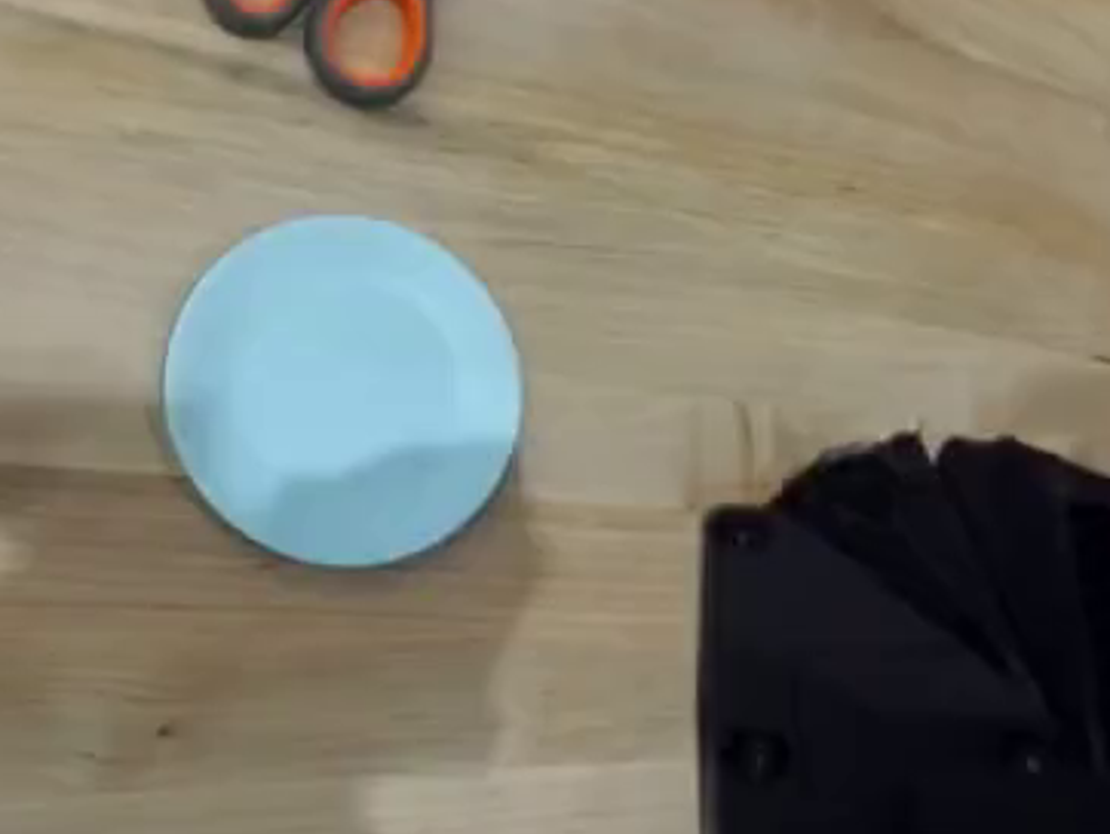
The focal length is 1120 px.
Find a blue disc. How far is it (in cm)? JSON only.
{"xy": [338, 351], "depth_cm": 36.7}
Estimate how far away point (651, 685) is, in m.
0.414
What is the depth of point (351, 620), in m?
0.361
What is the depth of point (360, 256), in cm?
37.3
